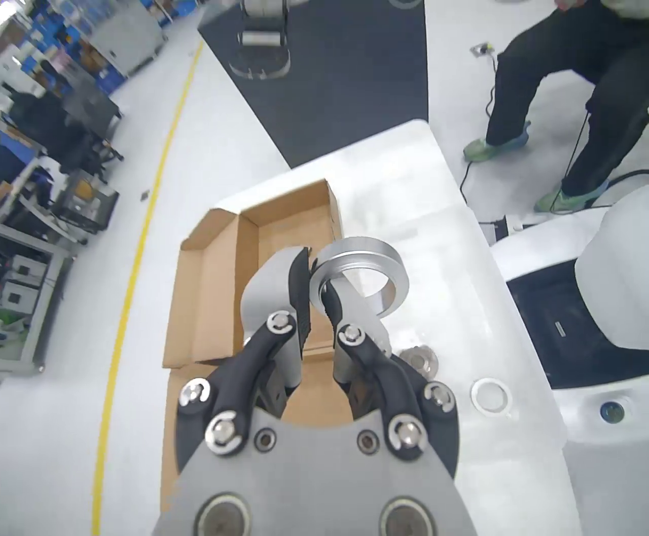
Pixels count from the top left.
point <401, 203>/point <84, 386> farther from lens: point <84, 386>
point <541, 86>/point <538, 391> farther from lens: point <541, 86>
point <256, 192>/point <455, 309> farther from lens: point <256, 192>
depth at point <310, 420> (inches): 15.6
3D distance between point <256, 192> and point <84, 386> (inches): 85.6
